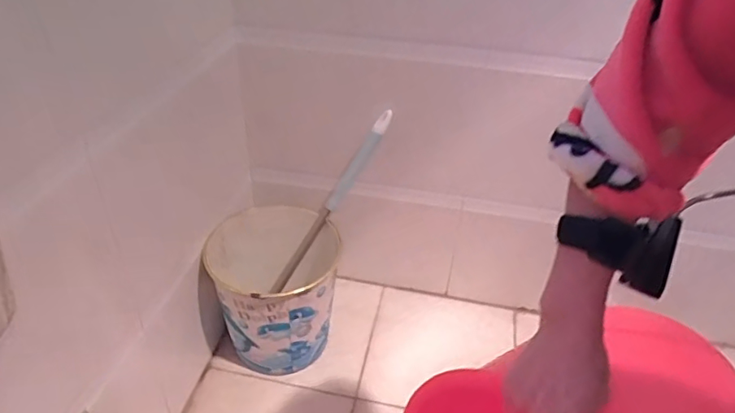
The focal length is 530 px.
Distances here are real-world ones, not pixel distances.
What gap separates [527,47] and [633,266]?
64.4cm

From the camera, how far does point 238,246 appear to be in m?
1.08

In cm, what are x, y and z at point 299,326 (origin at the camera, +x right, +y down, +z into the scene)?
(-12.8, 22.7, 100.3)

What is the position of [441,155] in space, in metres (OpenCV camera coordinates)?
(0.147, -0.100, 1.047)

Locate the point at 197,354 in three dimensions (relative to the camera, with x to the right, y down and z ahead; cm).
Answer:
(-34.2, 29.8, 106.3)

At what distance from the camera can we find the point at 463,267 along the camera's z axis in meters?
1.24

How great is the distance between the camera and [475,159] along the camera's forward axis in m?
1.07

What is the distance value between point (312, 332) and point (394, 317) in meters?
0.27

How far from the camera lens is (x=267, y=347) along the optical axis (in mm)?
1021

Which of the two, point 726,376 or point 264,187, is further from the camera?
point 264,187

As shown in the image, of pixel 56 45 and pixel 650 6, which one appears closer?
pixel 650 6

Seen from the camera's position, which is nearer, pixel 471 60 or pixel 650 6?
pixel 650 6

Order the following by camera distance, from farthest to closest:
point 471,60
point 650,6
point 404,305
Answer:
point 404,305
point 471,60
point 650,6

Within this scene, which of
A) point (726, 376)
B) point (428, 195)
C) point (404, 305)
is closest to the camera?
point (726, 376)

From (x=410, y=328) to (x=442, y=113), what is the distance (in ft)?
1.69

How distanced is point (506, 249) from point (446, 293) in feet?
0.62

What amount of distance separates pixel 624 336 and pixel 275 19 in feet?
2.46

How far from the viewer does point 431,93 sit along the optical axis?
3.299 feet

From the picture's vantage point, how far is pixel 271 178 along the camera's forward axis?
3.877 feet

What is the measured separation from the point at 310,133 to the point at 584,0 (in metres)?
0.57

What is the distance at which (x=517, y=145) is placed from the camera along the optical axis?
1069 millimetres

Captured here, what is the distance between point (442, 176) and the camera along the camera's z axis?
1.08m

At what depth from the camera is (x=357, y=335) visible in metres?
1.23
